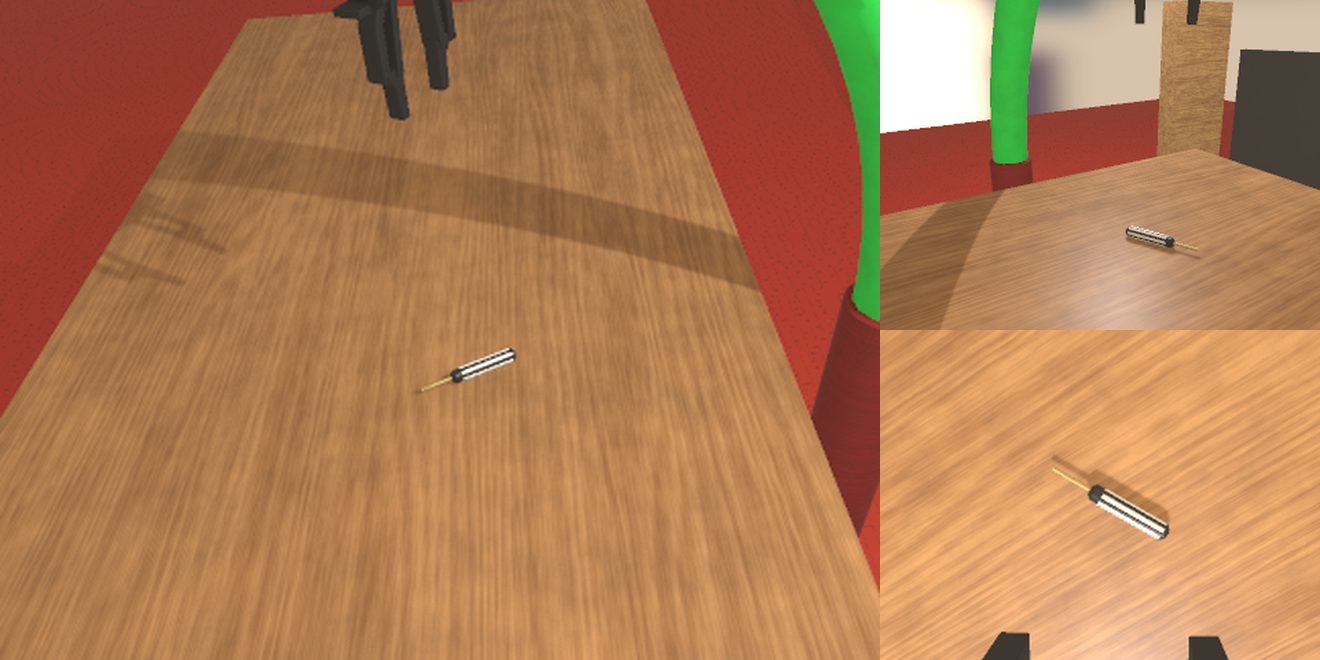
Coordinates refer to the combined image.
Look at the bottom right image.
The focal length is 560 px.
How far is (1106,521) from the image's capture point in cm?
45.5

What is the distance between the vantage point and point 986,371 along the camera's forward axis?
0.430 meters

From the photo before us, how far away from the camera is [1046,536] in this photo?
46.1cm

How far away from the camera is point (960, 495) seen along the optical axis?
17.95 inches

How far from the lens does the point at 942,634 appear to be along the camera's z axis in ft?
1.602

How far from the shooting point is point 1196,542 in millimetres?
455

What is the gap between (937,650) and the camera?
493 mm

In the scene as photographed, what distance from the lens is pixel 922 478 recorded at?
0.454 metres

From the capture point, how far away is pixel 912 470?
17.84 inches
